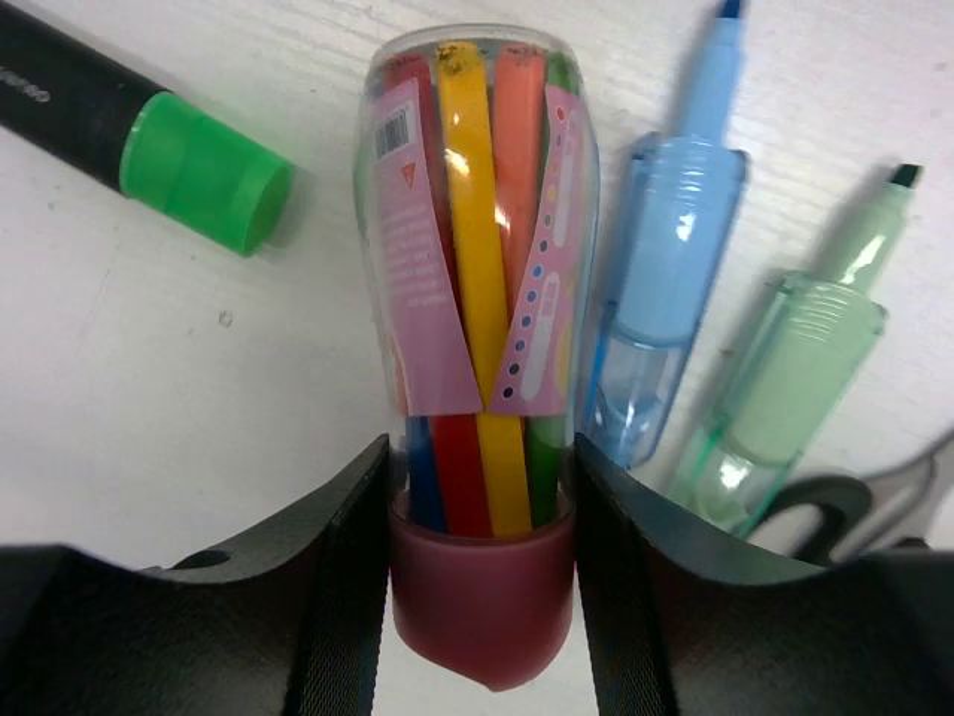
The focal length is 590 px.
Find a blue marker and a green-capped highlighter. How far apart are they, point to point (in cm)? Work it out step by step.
Blue marker: at (687, 179), depth ≈ 13.0 cm
Green-capped highlighter: at (820, 327), depth ≈ 14.2 cm
Gap across the image ≈ 4.8 cm
Depth gap = 14.2 - 13.0 = 1.2 cm
Total distance = √(gap across the image² + depth gap²) = √(4.8² + 1.2²) = 4.9 cm
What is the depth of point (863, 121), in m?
0.137
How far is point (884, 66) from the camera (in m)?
0.133
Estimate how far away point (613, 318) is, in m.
0.141
